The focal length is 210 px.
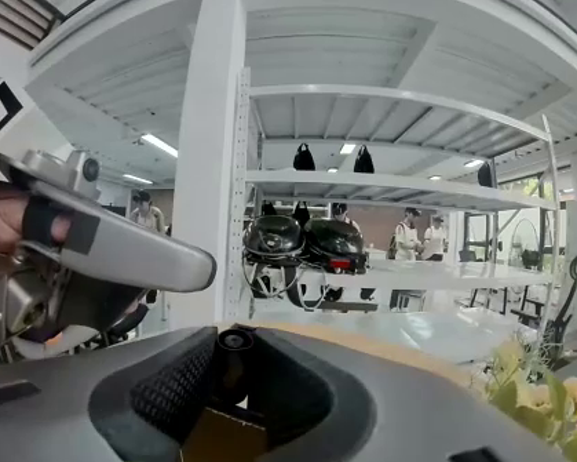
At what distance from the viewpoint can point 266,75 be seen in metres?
2.023

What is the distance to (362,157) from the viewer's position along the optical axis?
57.16 inches

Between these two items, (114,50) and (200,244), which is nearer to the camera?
(200,244)

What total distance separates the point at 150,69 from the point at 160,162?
338.9 cm

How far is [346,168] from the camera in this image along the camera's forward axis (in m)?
4.538

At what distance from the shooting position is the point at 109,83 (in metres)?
1.593

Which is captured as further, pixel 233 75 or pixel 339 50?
pixel 339 50

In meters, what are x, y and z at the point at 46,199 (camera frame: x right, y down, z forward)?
(-0.119, -0.016, 0.059)

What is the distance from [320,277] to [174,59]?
95.38 inches

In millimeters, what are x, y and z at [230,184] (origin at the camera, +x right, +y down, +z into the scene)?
(-243, -204, 854)

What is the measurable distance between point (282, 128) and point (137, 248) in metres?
1.423

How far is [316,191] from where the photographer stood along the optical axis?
3.994 feet

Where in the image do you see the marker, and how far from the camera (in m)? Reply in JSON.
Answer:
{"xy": [234, 363], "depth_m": 0.096}

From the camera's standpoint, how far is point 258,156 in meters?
1.426

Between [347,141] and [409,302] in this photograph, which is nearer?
[347,141]

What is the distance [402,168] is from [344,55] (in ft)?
13.085

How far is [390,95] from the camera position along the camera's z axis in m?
0.869

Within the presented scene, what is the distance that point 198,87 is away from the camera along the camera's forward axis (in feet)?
2.525
